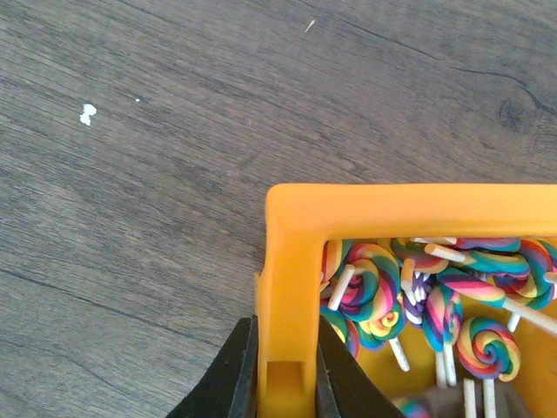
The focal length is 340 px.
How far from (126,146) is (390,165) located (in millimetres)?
107

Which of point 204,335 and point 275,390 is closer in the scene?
point 275,390

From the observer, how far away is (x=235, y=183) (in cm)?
13.7

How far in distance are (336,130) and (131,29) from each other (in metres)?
0.09

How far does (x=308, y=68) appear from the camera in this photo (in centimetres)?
14.1

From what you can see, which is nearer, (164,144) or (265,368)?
(265,368)

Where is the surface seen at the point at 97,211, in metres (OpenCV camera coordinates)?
(-0.071, 0.000, 0.131)

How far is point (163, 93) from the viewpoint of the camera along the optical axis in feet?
0.44

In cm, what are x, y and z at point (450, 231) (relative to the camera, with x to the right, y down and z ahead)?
(3.2, 0.4, 6.5)

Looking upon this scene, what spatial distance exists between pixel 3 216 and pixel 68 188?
0.084 ft

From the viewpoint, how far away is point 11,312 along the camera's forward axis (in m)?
0.13

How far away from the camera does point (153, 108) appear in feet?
0.44

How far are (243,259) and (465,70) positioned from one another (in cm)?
12.6

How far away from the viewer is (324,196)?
0.06 meters

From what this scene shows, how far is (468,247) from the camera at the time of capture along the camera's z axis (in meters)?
0.12

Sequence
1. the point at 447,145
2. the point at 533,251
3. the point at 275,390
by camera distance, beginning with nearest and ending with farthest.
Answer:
the point at 275,390
the point at 533,251
the point at 447,145

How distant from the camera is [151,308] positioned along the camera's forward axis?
0.13 m

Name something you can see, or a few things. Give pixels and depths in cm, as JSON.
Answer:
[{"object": "white crumb", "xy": [87, 113], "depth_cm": 13.1}]
